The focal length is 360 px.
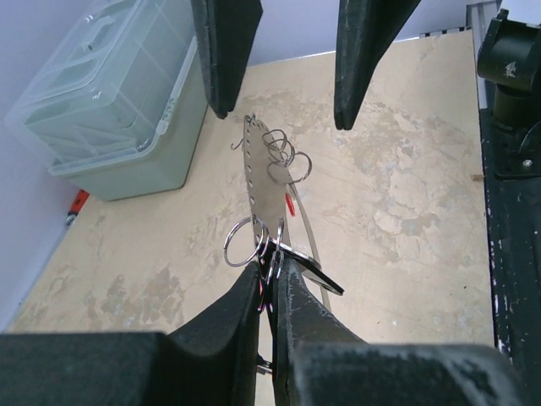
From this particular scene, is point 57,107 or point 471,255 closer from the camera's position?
point 471,255

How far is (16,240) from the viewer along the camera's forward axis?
2.189 ft

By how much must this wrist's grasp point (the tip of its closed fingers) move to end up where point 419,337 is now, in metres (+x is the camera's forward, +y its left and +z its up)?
(0.222, -0.156, -0.116)

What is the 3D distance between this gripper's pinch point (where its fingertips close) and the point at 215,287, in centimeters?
37.7

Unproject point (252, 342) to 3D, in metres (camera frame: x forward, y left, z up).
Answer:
(0.082, 0.004, -0.031)

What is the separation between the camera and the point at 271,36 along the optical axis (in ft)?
2.616

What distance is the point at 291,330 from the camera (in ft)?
0.259

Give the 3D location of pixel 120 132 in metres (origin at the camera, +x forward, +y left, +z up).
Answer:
(0.543, 0.218, 0.103)

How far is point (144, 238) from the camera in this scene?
61.5 cm

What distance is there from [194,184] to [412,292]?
1.323 ft

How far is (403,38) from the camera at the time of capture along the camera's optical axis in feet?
2.293

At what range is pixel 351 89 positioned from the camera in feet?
0.348

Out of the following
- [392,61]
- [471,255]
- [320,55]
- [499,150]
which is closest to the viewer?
[471,255]

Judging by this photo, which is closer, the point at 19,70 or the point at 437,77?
the point at 437,77

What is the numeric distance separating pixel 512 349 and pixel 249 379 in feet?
1.178

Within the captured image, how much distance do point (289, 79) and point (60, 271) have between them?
548mm

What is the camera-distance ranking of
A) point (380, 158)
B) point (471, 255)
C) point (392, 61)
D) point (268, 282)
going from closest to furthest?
point (268, 282)
point (471, 255)
point (380, 158)
point (392, 61)

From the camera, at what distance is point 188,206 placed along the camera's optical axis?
0.618 m

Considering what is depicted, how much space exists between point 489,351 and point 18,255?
31.25 inches

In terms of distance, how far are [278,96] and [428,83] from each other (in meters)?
0.273

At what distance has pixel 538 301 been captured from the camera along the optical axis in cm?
34.2

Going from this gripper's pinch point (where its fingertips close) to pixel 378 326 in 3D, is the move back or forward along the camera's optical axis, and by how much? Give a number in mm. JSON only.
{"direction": "forward", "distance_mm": 245}

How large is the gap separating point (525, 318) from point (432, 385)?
15.83 inches

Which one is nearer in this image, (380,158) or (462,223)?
(462,223)

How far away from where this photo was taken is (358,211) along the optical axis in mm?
488

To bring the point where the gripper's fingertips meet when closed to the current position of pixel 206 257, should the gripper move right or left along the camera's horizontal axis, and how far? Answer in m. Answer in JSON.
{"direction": "left", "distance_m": 0.095}

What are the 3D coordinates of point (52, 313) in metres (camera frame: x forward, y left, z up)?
(0.595, 0.346, -0.176)
